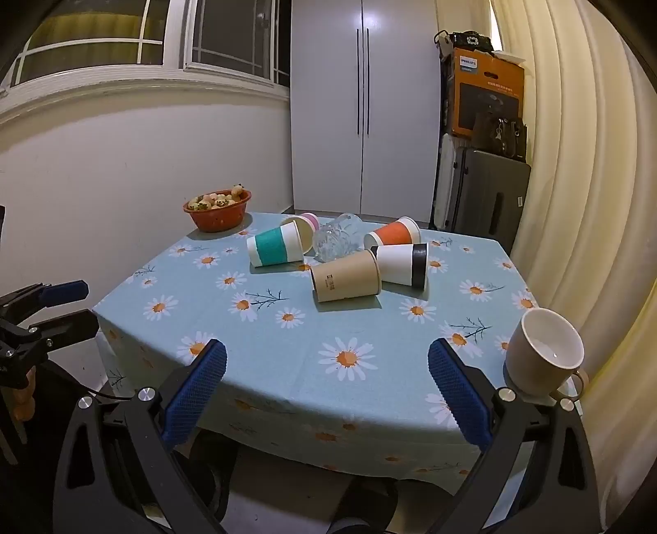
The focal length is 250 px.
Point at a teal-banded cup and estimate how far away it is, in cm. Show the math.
Location: (277, 245)
Opposite edges: (248, 253), (300, 240)
Size in the image = √((300 - 248)² + (253 - 240)²) = 54 px
Physical size ≈ 9.2 cm
Depth = focal length × physical size / size in the image = 250 × 9.2 / 54 = 42.6 cm
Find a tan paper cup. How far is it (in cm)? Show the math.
Location: (354, 275)
Opposite edges: (313, 283), (379, 270)
Size in the image = √((379 - 313)² + (283 - 270)²) = 67 px
Physical size ≈ 9.0 cm
Depth = focal length × physical size / size in the image = 250 × 9.0 / 67 = 33.6 cm
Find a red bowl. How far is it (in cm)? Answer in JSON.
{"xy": [226, 217], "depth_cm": 56.8}
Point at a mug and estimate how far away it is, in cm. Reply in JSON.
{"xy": [534, 347], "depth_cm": 17.7}
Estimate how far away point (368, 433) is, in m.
0.218
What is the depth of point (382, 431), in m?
0.210
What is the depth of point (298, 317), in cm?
33.7
